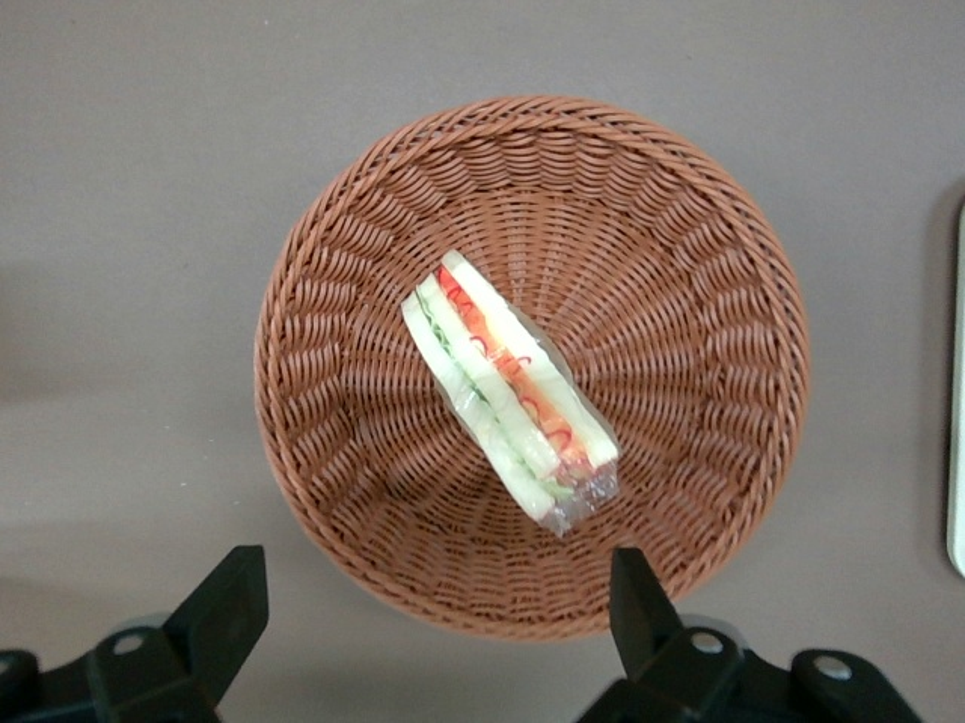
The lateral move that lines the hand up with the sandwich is 2.3 cm right.
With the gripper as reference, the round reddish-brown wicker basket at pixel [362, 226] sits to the left.
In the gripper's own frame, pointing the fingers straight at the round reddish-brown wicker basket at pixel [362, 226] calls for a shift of 5.3 cm left and 10.2 cm up.
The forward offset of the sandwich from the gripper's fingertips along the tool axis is 10.1 cm.
